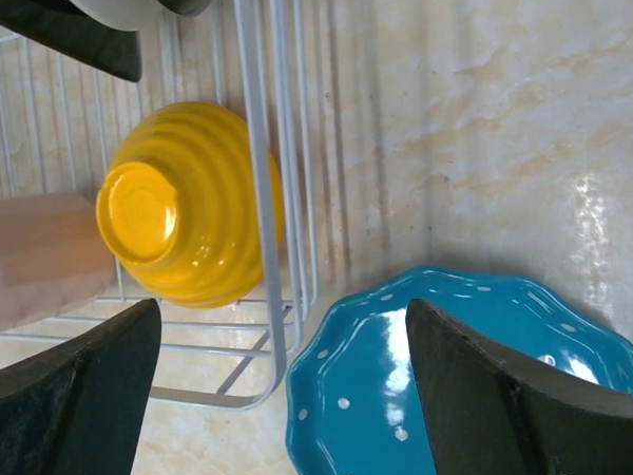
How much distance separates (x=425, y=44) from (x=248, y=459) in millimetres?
291

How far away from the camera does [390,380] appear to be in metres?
0.27

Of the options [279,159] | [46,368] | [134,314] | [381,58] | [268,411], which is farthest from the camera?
[268,411]

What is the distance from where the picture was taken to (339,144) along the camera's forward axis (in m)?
0.27

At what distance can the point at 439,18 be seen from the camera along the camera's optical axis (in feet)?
0.81

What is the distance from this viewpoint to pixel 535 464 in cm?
7.2

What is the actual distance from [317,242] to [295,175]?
0.04m

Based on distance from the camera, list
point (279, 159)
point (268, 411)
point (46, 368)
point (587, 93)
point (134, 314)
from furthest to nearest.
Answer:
point (268, 411) > point (279, 159) > point (587, 93) > point (134, 314) > point (46, 368)

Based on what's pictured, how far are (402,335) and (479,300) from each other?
4.7cm

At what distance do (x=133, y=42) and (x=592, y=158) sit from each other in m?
0.25

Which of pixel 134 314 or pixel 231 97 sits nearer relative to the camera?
pixel 134 314

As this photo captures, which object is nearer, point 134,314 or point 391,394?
point 134,314

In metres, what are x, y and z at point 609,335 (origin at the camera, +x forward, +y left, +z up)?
(0.217, -0.137, -0.046)

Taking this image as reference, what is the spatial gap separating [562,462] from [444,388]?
1.90 inches

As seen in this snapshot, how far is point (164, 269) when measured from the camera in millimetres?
241

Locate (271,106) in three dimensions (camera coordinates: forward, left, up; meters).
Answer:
(0.283, 0.028, 0.081)

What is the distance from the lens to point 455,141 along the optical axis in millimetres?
252

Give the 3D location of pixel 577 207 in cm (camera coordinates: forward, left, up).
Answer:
(23.6, -13.2, 1.5)

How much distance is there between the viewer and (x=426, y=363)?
12.7 cm

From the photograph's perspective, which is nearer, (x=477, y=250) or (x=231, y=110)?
(x=477, y=250)

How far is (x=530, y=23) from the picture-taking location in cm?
23.4

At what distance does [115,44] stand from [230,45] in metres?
0.07

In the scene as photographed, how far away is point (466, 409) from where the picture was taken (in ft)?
0.33
